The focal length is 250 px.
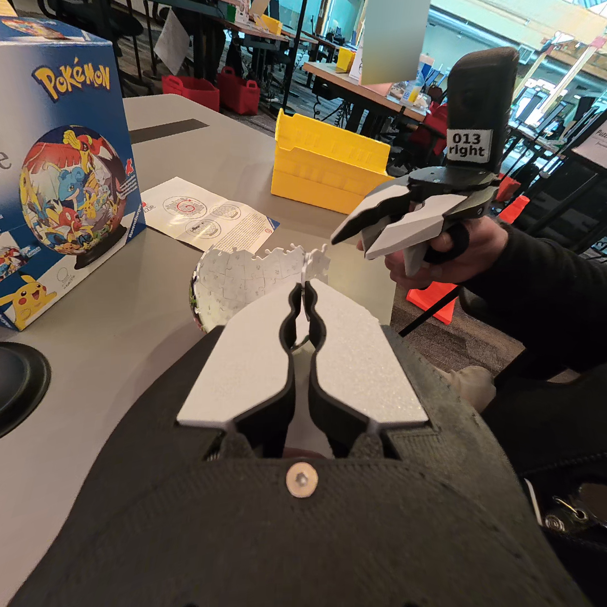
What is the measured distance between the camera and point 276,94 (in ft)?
12.928

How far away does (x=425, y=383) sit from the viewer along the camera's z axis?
73 mm

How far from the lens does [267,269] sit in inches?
12.15

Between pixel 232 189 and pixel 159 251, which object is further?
pixel 232 189

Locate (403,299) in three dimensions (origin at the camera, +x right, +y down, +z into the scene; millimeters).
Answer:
(627, -25, 1596)

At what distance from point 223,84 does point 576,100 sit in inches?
217.51

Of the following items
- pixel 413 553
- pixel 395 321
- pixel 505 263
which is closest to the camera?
pixel 413 553

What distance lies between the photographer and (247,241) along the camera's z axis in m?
0.401

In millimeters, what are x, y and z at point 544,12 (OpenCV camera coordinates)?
(4132, -4976, 4360)

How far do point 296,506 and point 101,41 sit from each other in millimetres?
352

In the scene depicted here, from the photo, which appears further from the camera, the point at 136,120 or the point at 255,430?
the point at 136,120

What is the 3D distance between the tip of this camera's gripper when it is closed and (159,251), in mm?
282

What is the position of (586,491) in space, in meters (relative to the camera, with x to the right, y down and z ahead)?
(0.198, 0.132, 0.178)

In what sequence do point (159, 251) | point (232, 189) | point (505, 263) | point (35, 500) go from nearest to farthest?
point (35, 500), point (505, 263), point (159, 251), point (232, 189)

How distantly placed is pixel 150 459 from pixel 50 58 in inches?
11.30

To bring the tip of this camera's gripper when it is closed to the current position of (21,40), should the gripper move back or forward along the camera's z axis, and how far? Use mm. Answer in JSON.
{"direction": "forward", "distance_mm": 24}

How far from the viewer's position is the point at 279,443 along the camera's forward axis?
0.229m

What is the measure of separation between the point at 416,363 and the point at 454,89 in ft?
0.809

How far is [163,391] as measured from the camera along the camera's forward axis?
0.070 m

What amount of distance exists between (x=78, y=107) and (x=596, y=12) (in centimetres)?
822.7

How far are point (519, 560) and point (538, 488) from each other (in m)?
0.244

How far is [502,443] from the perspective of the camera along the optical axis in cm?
24.9

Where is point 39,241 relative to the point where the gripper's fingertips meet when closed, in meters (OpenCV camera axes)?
(-0.227, -0.043, 0.076)

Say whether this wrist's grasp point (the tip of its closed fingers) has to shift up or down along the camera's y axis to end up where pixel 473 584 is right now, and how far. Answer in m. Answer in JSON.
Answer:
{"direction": "down", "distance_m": 0.052}

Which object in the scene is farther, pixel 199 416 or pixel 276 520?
pixel 199 416

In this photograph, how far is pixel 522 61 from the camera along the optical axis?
14.719ft

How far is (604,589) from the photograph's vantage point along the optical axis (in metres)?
0.148
